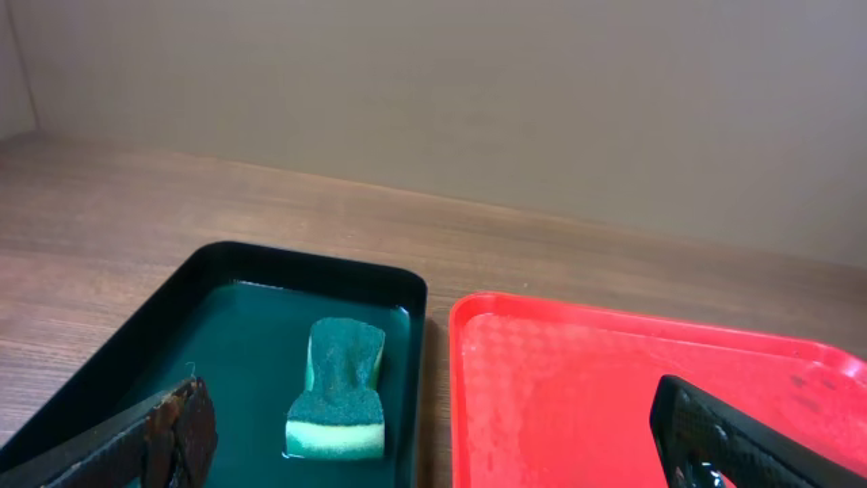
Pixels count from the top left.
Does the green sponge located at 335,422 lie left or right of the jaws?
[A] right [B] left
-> B
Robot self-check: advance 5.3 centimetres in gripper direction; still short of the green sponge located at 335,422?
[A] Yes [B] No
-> A
